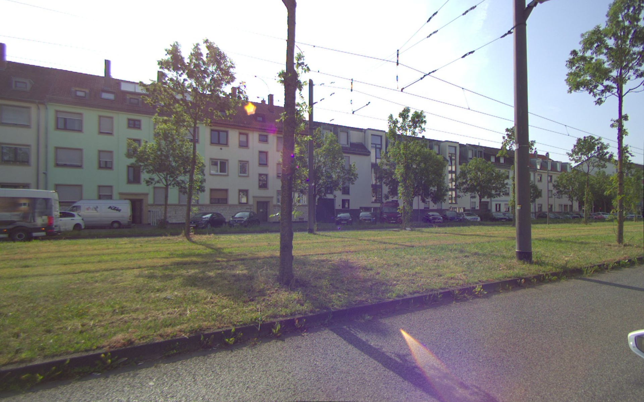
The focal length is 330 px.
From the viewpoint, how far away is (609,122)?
12310 mm

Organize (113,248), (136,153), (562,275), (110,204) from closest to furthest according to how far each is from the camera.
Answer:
(562,275) → (113,248) → (136,153) → (110,204)

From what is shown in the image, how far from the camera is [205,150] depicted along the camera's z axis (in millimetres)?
35268

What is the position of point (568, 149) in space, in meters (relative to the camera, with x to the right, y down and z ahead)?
(25.94, -5.50, 35.19)

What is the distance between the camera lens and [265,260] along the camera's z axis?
25.3 feet

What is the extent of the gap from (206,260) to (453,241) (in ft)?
28.6

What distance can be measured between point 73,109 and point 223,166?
1575 cm

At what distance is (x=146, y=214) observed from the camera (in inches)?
1273

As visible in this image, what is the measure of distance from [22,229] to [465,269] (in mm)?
19613

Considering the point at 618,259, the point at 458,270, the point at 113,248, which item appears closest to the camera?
the point at 458,270

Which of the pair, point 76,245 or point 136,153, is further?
point 136,153

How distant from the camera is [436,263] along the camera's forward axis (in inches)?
287

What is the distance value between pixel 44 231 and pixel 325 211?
99.1ft

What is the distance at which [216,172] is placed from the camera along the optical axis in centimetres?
3574

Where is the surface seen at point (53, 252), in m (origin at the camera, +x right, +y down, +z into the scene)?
(-7.64, 1.33, 9.32)

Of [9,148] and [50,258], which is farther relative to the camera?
[9,148]

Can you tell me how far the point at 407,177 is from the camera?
21.6m

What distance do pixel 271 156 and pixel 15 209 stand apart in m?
25.3

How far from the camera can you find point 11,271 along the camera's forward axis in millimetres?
6466

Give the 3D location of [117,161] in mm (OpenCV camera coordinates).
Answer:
(-19442, -3777, 31096)

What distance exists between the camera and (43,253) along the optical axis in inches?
363

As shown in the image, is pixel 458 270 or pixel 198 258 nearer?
pixel 458 270

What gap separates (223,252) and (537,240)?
11543 mm
